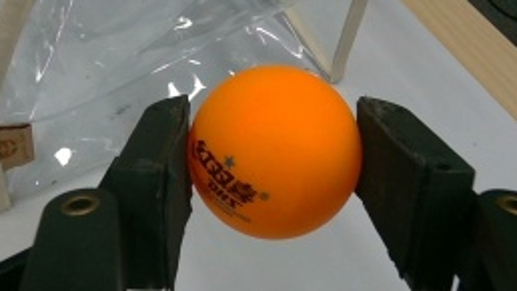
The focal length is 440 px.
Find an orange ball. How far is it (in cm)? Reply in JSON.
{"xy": [275, 145], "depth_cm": 7.4}
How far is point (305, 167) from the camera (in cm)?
7.4
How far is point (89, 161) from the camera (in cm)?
27.1
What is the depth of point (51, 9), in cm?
33.0
